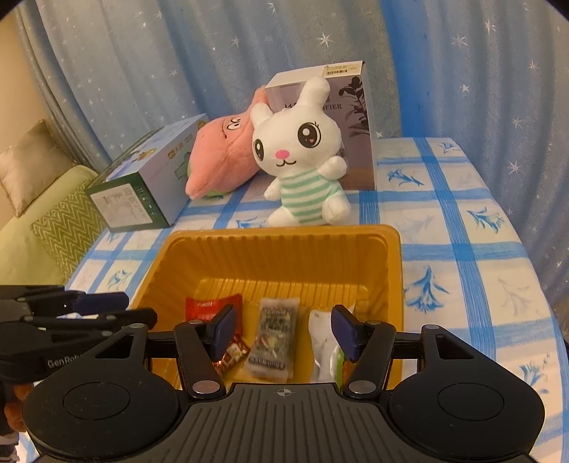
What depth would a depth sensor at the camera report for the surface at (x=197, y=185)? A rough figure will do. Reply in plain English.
About 0.40 m.
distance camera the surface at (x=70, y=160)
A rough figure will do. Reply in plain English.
Looks like 1.05 m.
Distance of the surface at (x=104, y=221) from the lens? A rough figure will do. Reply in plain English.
It's roughly 0.50 m from the lens.
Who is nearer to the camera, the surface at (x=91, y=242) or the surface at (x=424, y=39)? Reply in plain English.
The nearer one is the surface at (x=424, y=39).
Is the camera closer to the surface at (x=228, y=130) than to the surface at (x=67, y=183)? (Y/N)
Y
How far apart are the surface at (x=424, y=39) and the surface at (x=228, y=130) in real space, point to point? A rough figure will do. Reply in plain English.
Best guess: 0.43 m.
